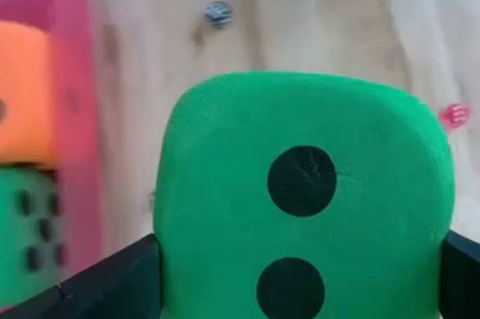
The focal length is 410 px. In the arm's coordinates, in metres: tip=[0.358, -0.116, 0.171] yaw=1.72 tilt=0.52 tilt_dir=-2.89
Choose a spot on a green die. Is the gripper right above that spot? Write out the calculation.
Green die: at (301, 218)
Spot straight below the gripper: (306, 254)
Gap right in the picture ≈ -0.001 m
Gap up in the picture ≈ 0.009 m
Picture right, in the arm's axes = (cos(yaw), sin(yaw)) = (cos(1.72), sin(1.72)) = (-0.149, 0.989)
Picture up, in the arm's axes = (-sin(yaw), cos(yaw)) = (-0.989, -0.149)
Move = gap right × picture right + gap up × picture up = -0.001 × (-0.149, 0.989) + 0.009 × (-0.989, -0.149) = (-0.009, -0.002) m
Goal = tip + move = (0.358, -0.116) + (-0.009, -0.002) = (0.349, -0.118) m
Distance to move = √((-0.009)² + (-0.002)²) = 0.009 m
Lined up (within 0.02 m)? 0.009 < 0.02, so yes
